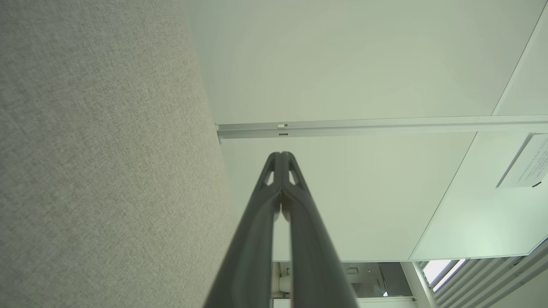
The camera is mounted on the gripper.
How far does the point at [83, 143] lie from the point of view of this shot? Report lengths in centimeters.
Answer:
That's 13.8 centimeters.
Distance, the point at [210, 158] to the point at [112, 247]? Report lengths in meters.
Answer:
About 0.207 meters.
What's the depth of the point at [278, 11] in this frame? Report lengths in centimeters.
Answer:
Looks like 50.6 centimeters.
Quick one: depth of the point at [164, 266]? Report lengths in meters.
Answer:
I'd say 0.218 meters.
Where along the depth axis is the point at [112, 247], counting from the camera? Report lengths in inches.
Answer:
Its depth is about 6.2 inches.
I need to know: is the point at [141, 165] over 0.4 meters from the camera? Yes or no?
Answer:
no
